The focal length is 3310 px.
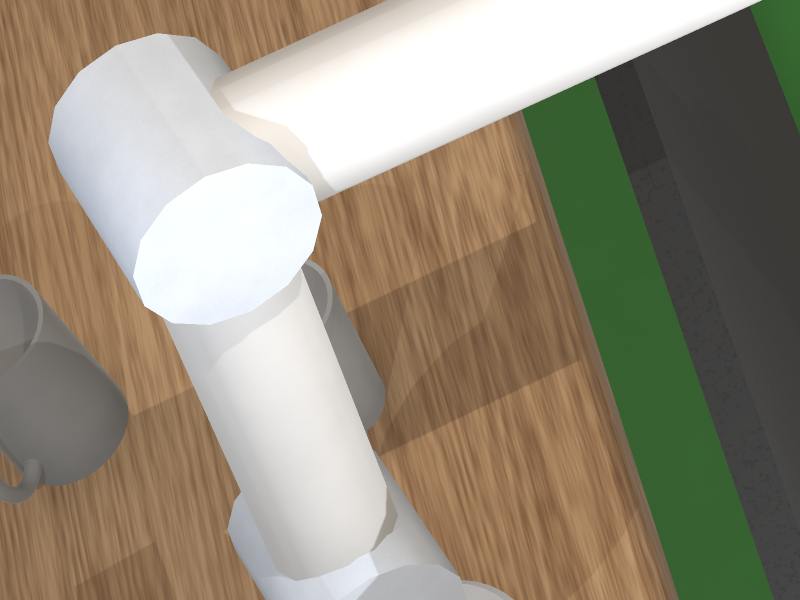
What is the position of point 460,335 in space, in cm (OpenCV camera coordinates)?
(3.4, 2.0, 188.2)

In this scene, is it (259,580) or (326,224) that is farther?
(326,224)

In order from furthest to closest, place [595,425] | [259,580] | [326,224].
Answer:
[326,224], [595,425], [259,580]

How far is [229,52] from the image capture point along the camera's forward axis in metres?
2.07

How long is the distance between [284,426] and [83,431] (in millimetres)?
433

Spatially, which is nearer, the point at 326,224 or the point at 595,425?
the point at 595,425

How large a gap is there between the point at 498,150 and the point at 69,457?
308 millimetres

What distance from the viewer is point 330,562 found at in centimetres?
157.4

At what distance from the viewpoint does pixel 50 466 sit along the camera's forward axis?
6.287 ft

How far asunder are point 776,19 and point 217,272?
176.1cm

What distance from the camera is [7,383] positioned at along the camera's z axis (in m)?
1.85

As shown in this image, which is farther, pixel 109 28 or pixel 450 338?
pixel 109 28

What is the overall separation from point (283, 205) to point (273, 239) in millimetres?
18

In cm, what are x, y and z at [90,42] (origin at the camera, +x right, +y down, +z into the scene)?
(-19.8, -16.5, 212.0)

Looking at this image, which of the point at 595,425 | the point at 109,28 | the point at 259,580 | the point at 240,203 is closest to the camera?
the point at 240,203

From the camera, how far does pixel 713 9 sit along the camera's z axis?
4.544 feet

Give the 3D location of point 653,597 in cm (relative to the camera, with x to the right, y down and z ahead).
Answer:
(13.3, 15.6, 174.1)

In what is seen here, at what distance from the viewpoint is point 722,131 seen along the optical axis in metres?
2.00

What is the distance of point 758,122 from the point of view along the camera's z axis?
2.42m

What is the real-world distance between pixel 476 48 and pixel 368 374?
50.2 cm

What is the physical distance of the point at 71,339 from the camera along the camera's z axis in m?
1.89

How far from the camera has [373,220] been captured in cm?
195.2

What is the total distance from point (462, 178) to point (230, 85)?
56.6 cm
